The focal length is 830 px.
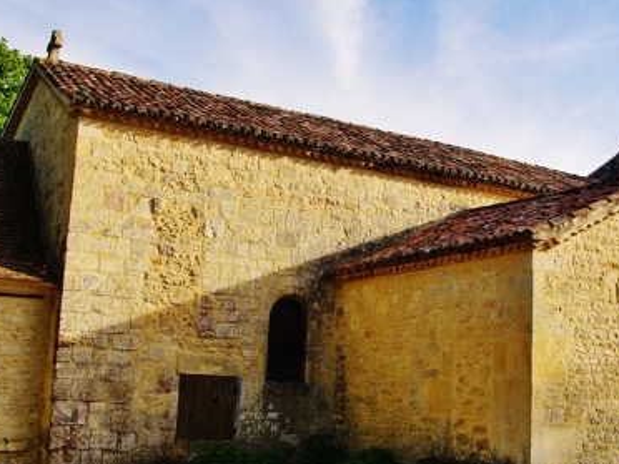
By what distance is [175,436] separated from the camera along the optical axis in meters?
12.0

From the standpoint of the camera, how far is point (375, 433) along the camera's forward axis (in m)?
12.4

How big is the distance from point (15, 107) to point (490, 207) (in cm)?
869

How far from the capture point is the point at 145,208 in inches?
482

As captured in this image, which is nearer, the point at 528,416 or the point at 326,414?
the point at 528,416

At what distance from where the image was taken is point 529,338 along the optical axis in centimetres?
990

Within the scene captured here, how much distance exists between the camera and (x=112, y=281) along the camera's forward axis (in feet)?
38.8

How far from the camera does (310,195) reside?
13587 mm

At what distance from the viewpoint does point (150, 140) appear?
12464 mm

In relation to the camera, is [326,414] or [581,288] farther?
[326,414]

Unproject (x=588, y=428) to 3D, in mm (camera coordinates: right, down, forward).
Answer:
(3501, 2473, 10238)

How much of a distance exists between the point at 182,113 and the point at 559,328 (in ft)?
20.6

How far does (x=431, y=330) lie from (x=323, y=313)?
243 cm

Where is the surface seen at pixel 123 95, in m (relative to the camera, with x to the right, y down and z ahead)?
(-2.73, -2.03, 12.69)

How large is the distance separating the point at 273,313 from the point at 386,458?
2.94 meters

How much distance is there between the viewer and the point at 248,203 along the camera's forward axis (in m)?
13.0

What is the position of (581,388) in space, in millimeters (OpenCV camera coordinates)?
(3425, 1975, 10257)

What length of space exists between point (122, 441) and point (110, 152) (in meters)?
4.00

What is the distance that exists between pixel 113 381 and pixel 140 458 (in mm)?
1109

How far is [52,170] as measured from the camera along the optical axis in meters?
13.0
